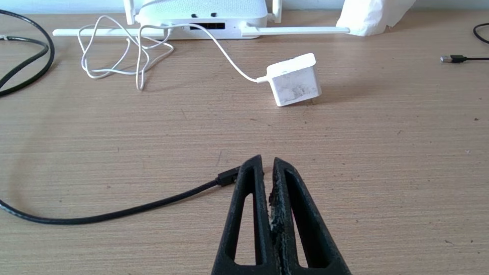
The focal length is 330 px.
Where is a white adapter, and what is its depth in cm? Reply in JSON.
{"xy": [291, 74], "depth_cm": 37.5}
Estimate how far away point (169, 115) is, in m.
0.38
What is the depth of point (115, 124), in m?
0.37
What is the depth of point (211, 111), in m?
0.39
